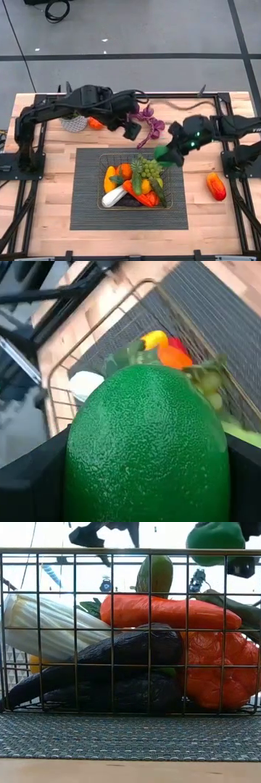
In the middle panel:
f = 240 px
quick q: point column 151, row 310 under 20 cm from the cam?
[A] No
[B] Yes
[A] No
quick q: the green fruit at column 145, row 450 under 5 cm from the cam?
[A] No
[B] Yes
[A] No
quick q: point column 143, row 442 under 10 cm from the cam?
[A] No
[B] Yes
[B] Yes
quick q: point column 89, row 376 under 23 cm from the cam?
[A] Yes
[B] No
[B] No
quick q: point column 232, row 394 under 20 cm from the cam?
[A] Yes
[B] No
[B] No
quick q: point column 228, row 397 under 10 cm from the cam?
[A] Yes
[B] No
[B] No
